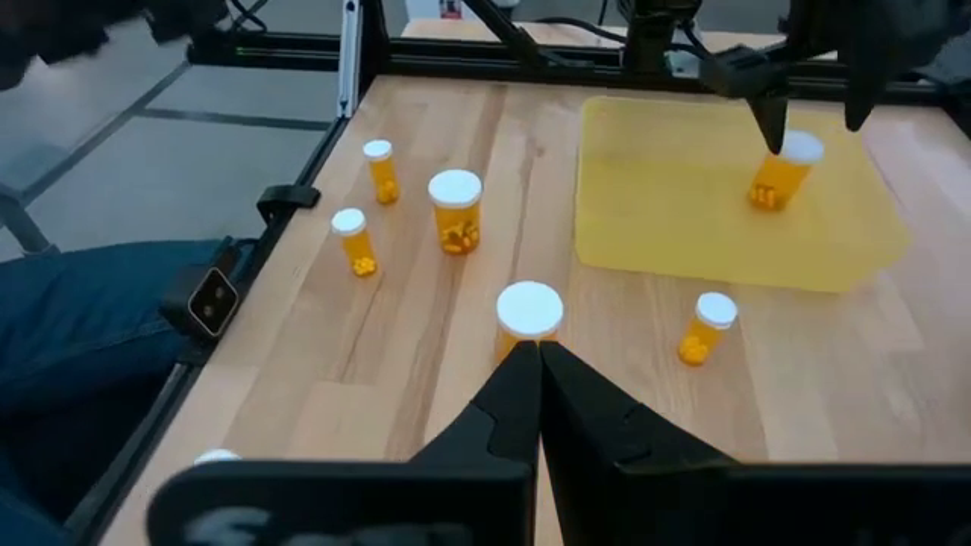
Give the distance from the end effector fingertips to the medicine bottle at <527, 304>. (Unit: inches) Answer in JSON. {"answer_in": 9.0}
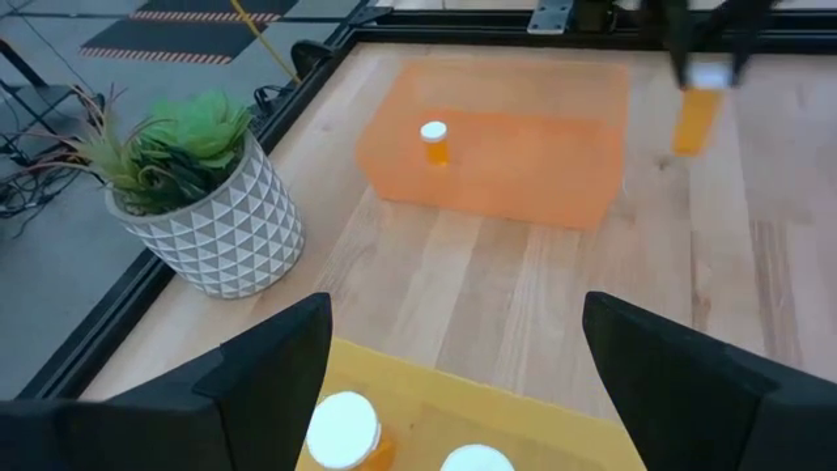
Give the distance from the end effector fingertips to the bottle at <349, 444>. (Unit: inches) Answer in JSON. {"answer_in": 7.2}
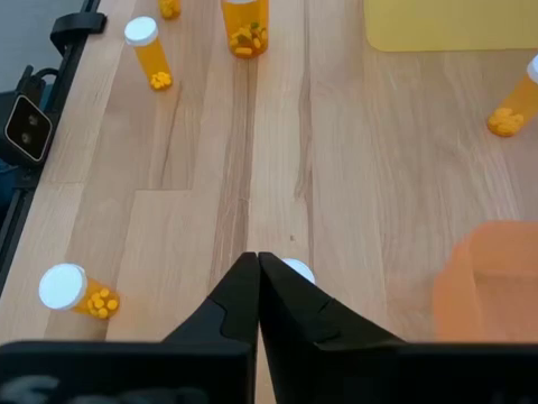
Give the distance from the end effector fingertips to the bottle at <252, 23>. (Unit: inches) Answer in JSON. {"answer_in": 10.5}
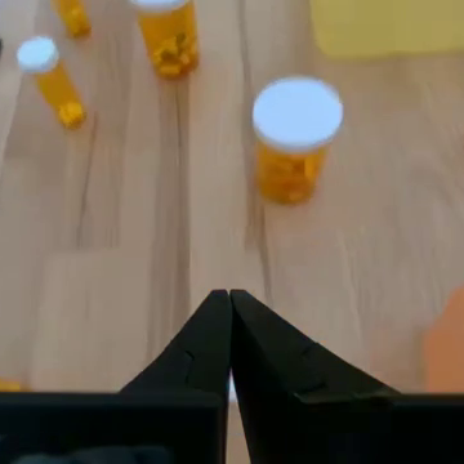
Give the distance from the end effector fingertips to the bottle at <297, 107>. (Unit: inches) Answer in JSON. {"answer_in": 5.6}
